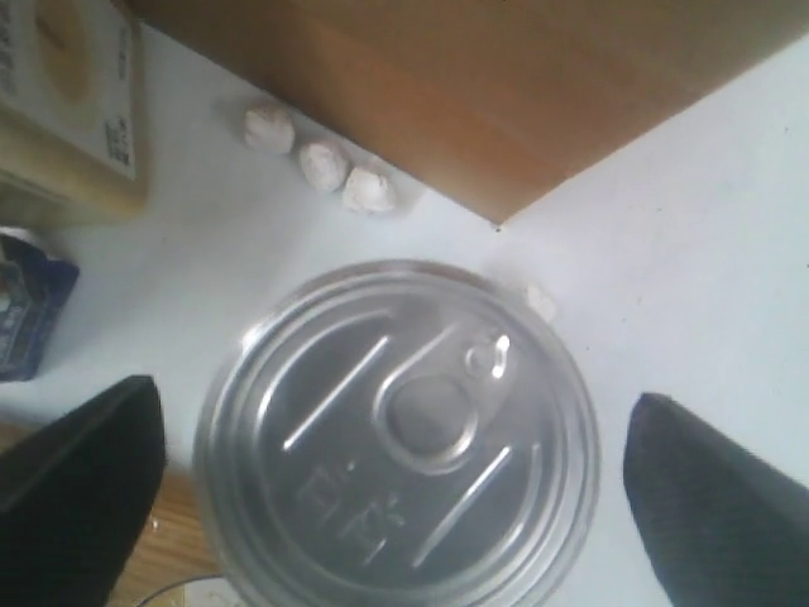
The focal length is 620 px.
I'd like the distance from the camera to the lid seen at [397, 452]. (Unit: mm) Reply in plain English.
I'd estimate 118 mm.
